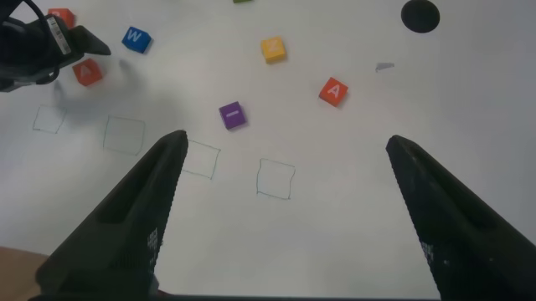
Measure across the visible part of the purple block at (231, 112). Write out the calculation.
Actual span: about 3.3 cm
Edge pixels: (228, 104), (236, 126)
Span in pixels = sqrt((236 - 228)^2 + (126 - 104)^2) = 23 px
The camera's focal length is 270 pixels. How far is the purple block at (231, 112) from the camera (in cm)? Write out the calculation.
Distance from the camera = focal length * actual span / span in pixels = 270 * 3.3 / 23 = 38.7 cm
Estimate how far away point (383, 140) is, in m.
0.387
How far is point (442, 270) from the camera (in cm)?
8.1
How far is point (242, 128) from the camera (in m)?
0.393
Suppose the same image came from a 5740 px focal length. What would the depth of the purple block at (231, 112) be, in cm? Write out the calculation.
Distance from the camera = focal length * actual span / span in pixels = 5740 * 3.3 / 23 = 823.6 cm
